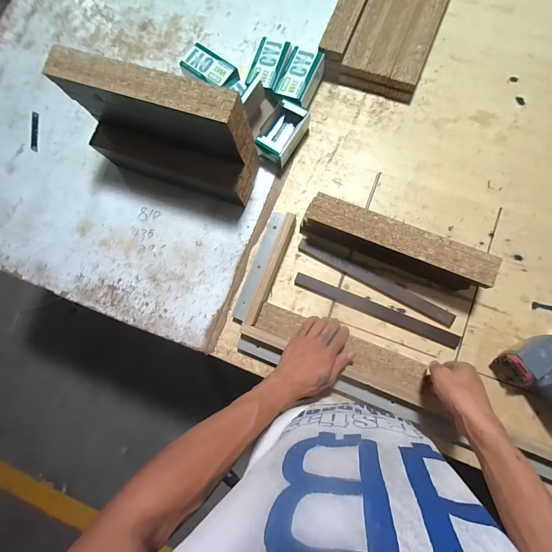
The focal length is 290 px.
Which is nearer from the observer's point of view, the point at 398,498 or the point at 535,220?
the point at 398,498

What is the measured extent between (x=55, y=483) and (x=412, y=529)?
173.4 cm

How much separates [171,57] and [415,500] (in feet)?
2.812

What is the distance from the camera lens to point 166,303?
578 mm

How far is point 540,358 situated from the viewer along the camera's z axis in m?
0.453

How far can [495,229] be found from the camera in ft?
1.767

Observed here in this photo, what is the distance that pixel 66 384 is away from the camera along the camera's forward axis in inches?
54.46

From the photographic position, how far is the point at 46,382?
4.443 ft

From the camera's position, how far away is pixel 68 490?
1.286m

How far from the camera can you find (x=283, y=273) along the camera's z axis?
0.568 m

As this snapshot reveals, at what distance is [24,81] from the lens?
0.683 metres

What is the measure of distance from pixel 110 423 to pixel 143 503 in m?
1.413

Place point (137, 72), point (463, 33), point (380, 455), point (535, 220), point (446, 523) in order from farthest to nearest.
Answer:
point (463, 33)
point (535, 220)
point (137, 72)
point (380, 455)
point (446, 523)

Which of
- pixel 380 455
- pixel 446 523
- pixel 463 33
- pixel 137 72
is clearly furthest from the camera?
pixel 463 33

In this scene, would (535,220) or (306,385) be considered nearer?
(306,385)

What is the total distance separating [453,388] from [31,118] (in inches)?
38.77

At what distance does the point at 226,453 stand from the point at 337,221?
375mm

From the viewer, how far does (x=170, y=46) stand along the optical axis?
65.5cm

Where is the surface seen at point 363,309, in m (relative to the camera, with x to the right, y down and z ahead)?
(0.166, 0.064, 0.546)

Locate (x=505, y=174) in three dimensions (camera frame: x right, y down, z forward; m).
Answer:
(0.437, -0.193, 0.551)

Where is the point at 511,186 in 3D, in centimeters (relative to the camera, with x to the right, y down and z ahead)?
(44.6, -17.0, 54.7)

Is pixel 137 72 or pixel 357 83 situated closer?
pixel 137 72

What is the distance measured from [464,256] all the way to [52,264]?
78.8cm
